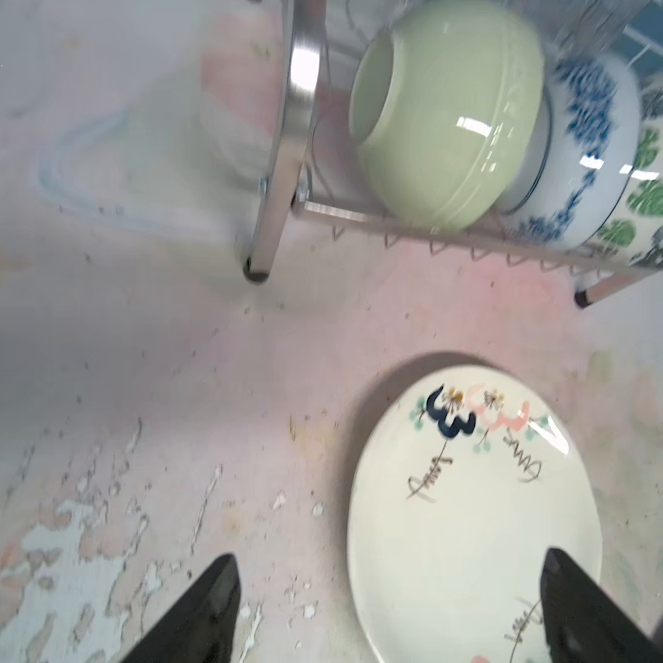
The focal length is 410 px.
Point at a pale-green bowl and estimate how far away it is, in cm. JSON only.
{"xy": [444, 119], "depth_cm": 19.0}
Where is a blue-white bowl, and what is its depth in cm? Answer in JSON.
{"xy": [583, 143], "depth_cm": 23.0}
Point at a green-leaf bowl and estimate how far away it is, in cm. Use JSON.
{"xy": [653, 189], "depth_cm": 26.2}
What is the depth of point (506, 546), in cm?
27.9
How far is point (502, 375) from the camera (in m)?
0.306
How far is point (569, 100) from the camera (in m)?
0.232
